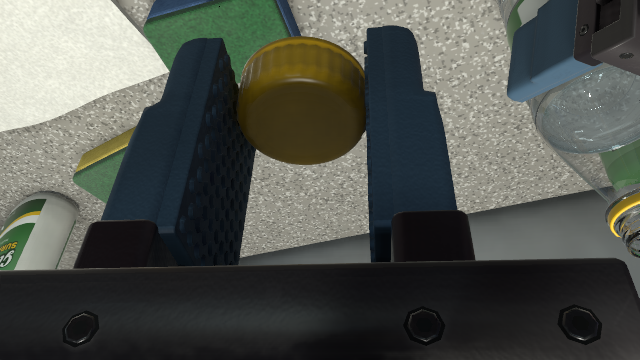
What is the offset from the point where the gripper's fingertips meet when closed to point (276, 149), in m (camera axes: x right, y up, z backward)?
(-0.007, -0.013, 0.000)

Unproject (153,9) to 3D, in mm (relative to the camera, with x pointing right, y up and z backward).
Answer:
(-114, 117, -359)

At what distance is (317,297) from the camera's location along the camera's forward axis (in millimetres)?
66

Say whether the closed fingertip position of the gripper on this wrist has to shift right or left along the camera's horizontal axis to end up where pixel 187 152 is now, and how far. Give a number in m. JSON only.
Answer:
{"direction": "left", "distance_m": 0.020}

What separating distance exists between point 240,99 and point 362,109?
0.028m

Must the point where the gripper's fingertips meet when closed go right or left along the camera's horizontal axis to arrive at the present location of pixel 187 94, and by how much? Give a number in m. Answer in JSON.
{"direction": "left", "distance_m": 0.022}

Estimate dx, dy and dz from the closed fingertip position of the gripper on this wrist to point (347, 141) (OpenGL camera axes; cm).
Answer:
(1.0, -1.2, 0.4)

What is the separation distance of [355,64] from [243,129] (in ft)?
0.100

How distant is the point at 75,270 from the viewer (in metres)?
0.073

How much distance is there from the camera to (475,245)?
0.542m

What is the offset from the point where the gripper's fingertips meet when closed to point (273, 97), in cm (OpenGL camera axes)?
(-0.6, -0.3, 1.4)

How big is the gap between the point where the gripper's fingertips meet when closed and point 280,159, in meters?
0.017

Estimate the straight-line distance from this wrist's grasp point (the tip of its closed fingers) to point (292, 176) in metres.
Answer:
0.389

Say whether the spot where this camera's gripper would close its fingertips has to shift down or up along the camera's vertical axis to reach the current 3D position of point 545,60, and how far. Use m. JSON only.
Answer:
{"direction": "up", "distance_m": 0.032}

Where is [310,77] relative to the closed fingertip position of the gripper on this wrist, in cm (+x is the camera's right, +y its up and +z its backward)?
(0.2, 0.1, 1.8)

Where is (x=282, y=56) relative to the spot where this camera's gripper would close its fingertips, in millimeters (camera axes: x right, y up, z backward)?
(-4, 6, 15)

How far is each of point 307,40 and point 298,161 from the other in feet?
0.100

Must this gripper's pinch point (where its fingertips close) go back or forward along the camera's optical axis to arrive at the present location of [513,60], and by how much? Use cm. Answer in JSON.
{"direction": "forward", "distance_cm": 13.3}

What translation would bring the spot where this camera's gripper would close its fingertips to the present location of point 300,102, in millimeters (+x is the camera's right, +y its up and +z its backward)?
(0, -4, 13)

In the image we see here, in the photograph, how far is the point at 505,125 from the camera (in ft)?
1.485
